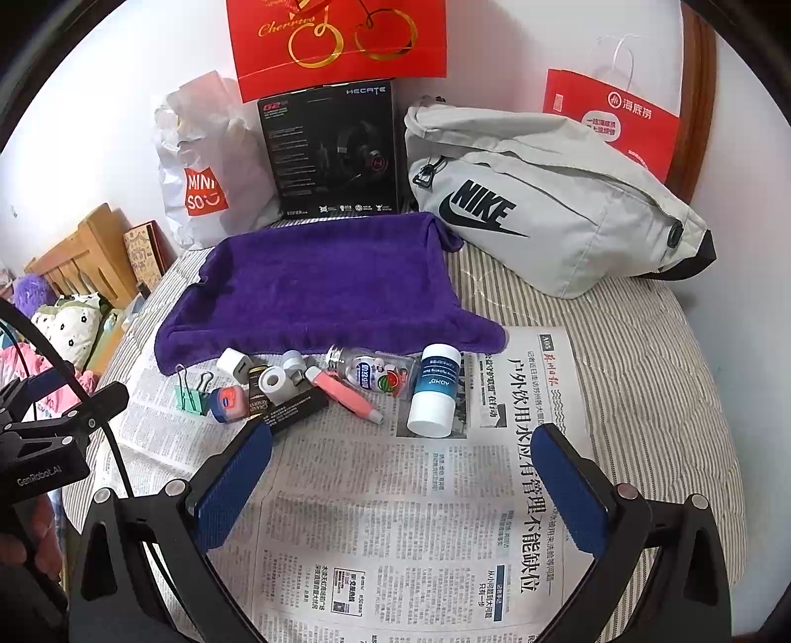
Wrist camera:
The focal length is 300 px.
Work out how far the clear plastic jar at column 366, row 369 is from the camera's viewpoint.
0.257 m

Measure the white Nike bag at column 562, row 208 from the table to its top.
0.187 m

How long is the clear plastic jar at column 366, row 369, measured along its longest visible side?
0.080 m

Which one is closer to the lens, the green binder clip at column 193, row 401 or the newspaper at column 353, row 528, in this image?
The newspaper

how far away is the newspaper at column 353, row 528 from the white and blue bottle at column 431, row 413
0.107 m

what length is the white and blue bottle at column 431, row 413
0.079 m

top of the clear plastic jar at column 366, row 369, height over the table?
0.034 m

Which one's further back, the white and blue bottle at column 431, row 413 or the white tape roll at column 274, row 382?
The white tape roll

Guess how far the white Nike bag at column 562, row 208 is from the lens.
0.269 m

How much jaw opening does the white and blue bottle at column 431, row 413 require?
0.033 m

